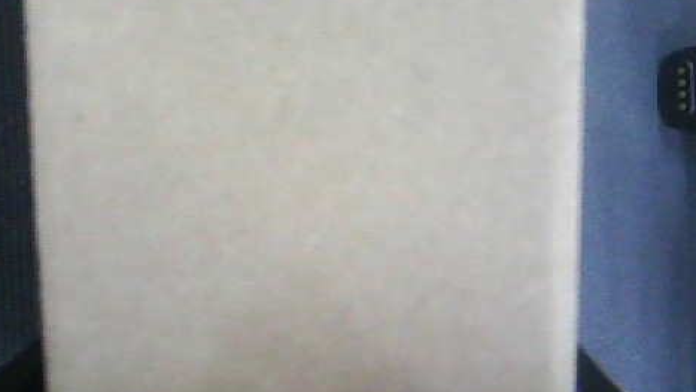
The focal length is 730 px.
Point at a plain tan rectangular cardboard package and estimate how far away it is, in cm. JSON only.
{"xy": [306, 45], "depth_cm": 7.2}
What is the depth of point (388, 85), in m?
0.072
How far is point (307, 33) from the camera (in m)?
0.072
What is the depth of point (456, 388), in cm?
7.3
